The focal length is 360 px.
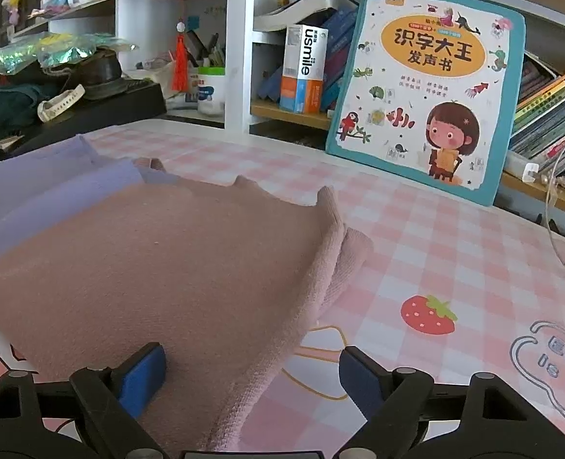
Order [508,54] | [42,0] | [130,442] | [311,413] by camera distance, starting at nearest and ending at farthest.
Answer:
[130,442]
[311,413]
[508,54]
[42,0]

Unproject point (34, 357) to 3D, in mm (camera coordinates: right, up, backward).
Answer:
(-109, -55, -125)

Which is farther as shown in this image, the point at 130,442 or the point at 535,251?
the point at 535,251

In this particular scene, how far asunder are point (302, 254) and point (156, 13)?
2.977 ft

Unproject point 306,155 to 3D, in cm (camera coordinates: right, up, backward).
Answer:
(3.3, 10.1, -49.1)

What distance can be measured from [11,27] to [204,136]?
1.949 meters

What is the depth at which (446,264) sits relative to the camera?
0.893 feet

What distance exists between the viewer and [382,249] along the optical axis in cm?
28.2

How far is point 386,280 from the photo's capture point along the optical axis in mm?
244

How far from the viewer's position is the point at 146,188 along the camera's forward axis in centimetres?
25.8

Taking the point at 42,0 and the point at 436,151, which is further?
the point at 42,0

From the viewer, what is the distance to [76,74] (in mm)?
592

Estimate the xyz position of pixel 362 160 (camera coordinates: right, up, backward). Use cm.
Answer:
(10.9, 9.4, -48.2)

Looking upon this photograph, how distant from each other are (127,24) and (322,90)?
55.4cm

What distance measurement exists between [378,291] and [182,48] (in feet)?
1.985

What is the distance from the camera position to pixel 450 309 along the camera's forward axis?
0.220m

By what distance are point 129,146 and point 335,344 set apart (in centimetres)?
43.4

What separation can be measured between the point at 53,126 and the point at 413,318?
0.600 metres

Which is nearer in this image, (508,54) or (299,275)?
(299,275)

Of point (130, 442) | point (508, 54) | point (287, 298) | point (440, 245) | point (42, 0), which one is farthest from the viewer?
point (42, 0)

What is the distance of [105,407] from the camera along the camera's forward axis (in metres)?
0.065

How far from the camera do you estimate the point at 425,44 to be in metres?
0.423

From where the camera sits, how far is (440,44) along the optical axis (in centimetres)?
41.3
